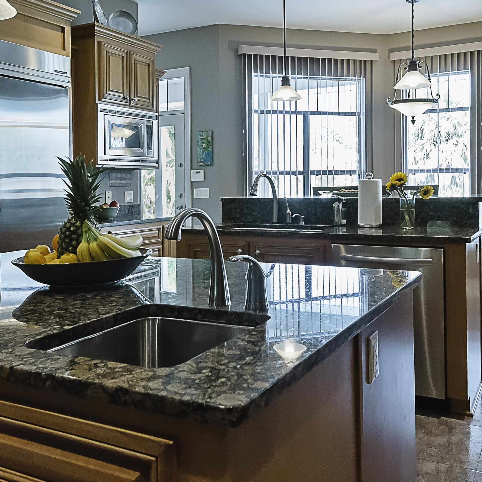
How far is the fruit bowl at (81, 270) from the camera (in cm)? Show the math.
Edges: (11, 262), (151, 252)
Actual size: about 41.4 cm
Size in the image = sqrt((151 - 11)^2 + (262 - 252)^2) = 140 px
Focal length: about 550 px
Depth = focal length * actual size / size in the image = 550 * 41.4 / 140 = 162.6 cm
